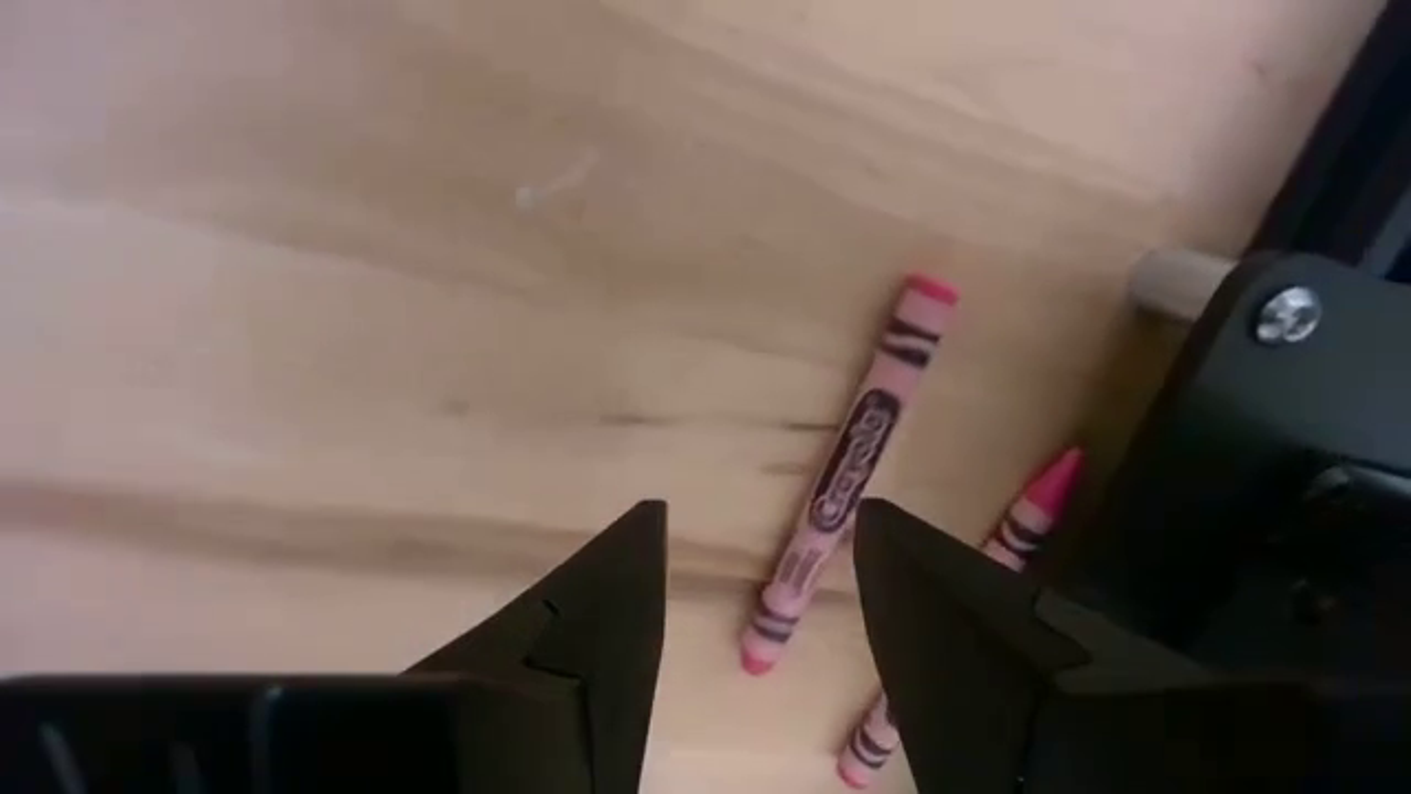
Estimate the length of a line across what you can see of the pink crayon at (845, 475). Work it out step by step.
Actual span ≈ 8.5 cm
Endpoints: (755, 673), (936, 280)
Apparent span = sqrt((936 - 755)^2 + (673 - 280)^2) = 433 px
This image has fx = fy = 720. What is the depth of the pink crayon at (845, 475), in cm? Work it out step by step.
Distance = focal length * actual span / apparent span = 720 * 8.5 / 433 = 14.1 cm
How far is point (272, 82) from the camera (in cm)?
9.2
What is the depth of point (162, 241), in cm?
9.7
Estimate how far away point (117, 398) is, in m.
0.104
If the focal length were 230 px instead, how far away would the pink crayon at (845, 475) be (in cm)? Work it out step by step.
Distance = focal length * actual span / apparent span = 230 * 8.5 / 433 = 4.5 cm
